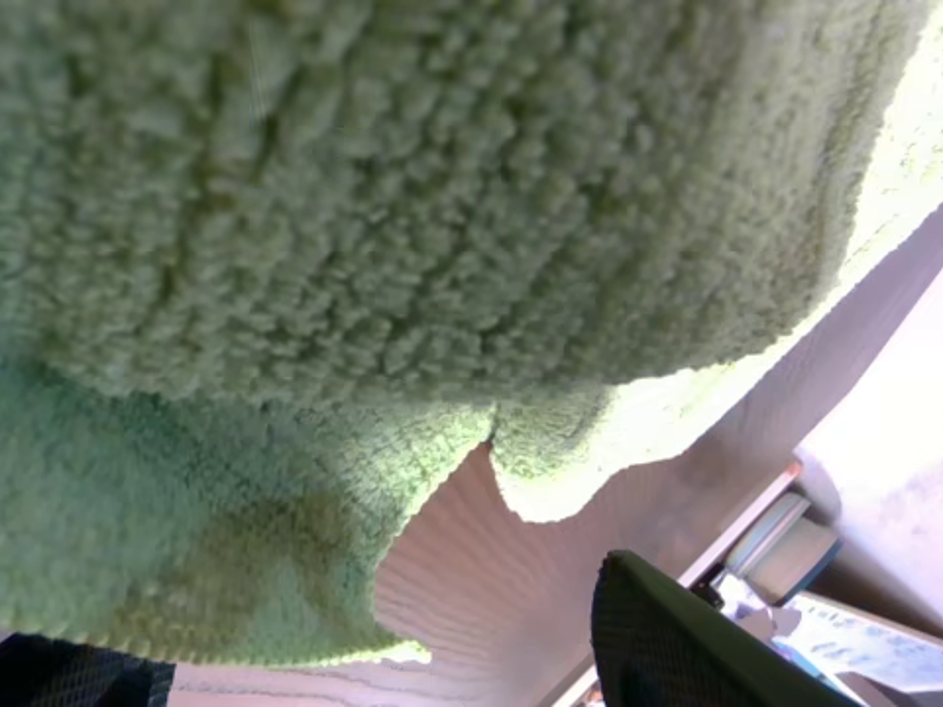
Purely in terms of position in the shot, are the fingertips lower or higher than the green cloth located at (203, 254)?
Lower.
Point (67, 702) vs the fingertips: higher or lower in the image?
Lower.
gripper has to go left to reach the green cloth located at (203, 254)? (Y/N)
Y.
